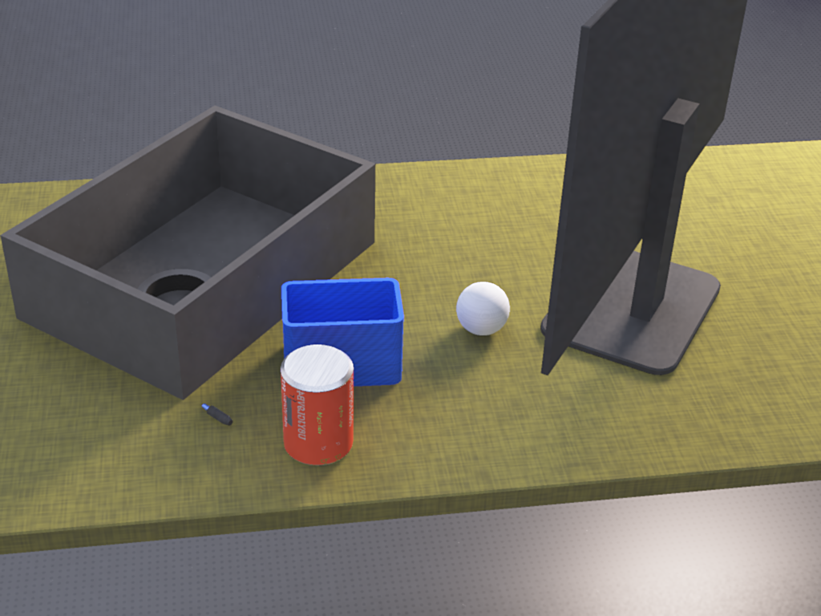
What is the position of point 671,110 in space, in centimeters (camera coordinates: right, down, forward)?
(28.7, -21.7, 143.0)

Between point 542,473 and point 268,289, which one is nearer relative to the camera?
point 542,473

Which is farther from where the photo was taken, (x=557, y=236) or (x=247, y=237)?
(x=247, y=237)

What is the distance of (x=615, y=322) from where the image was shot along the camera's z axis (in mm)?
1564

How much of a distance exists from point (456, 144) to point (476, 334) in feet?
5.47

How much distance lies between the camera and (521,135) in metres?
3.19

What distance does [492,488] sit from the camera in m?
1.35

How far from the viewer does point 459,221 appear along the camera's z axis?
5.738 ft

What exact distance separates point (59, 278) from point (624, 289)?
679 mm

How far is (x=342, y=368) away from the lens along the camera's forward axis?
1326 mm

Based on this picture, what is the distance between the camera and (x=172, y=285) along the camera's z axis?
62.86 inches

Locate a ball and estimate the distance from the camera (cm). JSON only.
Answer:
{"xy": [483, 309], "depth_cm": 151.2}

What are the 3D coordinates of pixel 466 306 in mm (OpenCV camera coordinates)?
(65, -1, 1520)

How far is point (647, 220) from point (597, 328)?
14.7cm

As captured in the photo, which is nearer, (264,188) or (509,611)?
(264,188)

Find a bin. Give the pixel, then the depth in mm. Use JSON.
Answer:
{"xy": [353, 338], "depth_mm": 1430}

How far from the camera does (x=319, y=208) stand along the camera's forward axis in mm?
1551

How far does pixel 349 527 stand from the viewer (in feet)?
7.02

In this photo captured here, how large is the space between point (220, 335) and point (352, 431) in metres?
0.20
